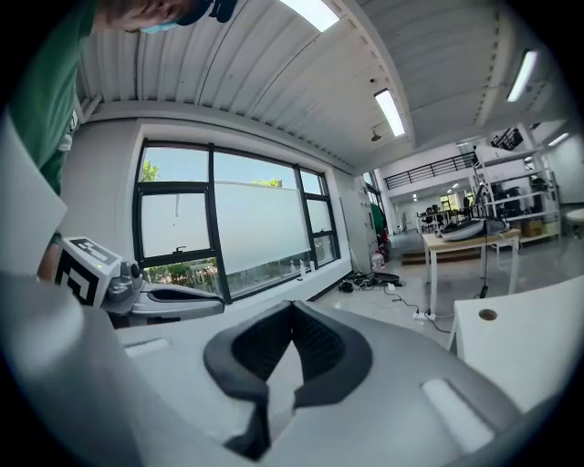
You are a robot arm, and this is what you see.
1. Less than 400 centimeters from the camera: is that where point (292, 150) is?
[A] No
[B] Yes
B
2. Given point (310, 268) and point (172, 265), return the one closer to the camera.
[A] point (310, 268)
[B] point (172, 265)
B
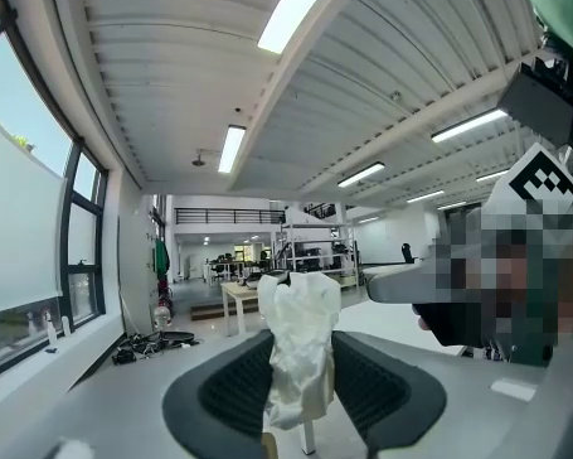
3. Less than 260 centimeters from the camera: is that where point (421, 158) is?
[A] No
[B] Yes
A
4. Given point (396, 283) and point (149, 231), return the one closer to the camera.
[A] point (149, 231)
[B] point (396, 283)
B
